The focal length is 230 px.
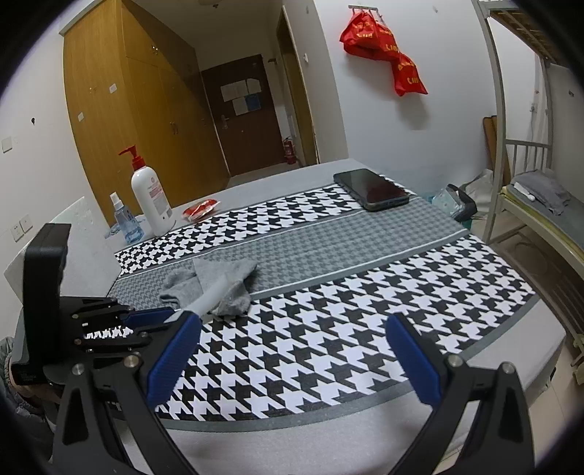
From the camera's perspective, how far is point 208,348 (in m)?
0.175

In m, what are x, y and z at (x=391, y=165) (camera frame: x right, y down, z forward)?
(0.653, -0.549, 1.301)

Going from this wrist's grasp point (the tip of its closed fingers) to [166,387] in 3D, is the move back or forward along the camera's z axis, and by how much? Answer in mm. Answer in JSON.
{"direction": "back", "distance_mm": 65}

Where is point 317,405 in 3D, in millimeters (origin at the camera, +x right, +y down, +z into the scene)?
(16, 103, 121)

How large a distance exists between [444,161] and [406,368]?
1.788m

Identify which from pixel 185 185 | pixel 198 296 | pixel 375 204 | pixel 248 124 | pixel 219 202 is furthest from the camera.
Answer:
pixel 248 124

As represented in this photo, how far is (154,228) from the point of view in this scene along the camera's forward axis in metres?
0.393

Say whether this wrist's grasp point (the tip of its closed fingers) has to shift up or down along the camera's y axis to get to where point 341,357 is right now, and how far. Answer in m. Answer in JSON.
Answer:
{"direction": "down", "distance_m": 0.043}

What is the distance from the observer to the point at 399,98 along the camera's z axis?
3.448 feet

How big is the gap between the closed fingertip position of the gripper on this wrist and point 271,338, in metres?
0.062

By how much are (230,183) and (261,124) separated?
113.2cm

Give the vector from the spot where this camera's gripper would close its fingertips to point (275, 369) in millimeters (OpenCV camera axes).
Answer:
(-14, 53, 21)

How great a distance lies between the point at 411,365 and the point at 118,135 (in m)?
1.733

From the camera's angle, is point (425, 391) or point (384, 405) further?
point (384, 405)

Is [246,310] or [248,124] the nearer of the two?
[246,310]

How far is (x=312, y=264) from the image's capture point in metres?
0.240

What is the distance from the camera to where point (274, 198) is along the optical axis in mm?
418

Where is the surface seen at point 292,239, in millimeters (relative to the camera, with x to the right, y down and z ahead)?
(-1, -11, 288)

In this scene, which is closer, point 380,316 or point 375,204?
point 380,316

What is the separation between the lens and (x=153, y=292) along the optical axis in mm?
258

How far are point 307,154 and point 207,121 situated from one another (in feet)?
5.484

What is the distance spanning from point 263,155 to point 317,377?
12.811 ft

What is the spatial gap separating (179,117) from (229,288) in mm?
2359

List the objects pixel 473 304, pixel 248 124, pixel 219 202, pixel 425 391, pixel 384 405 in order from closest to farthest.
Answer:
pixel 425 391, pixel 384 405, pixel 473 304, pixel 219 202, pixel 248 124

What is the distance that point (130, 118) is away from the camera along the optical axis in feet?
3.206

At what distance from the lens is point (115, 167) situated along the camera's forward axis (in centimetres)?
112.4

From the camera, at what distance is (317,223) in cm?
30.9
